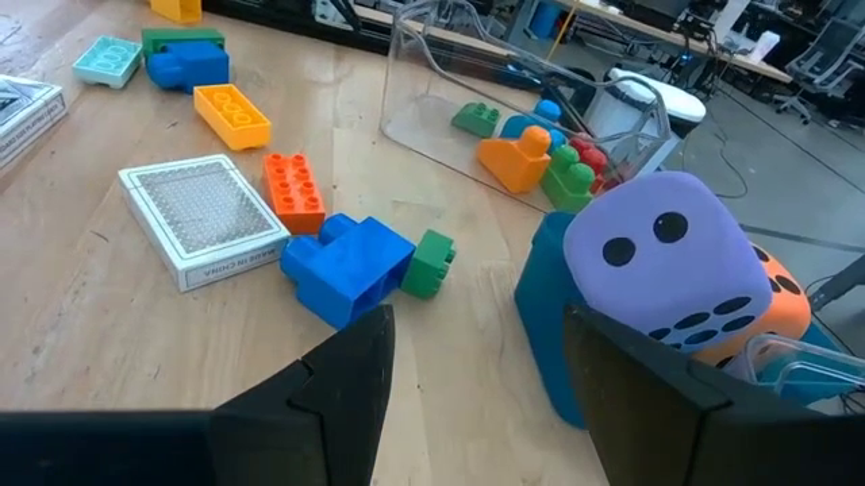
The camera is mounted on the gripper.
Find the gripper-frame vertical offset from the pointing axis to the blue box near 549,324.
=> It's 79 mm down.
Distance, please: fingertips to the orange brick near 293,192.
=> Around 224 mm to the orange brick near 293,192.
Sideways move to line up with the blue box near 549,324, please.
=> Should be 57 mm to the right.
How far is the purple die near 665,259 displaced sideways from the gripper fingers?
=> I'd say 100 mm to the right.
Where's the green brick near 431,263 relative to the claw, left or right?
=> Confirmed: left.
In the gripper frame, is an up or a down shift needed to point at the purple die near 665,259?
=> For pointing at the purple die near 665,259, the required vertical shift in gripper coordinates is down.
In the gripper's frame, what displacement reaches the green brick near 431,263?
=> It's 13 mm to the left, 50 mm down and 153 mm forward in the gripper's frame.
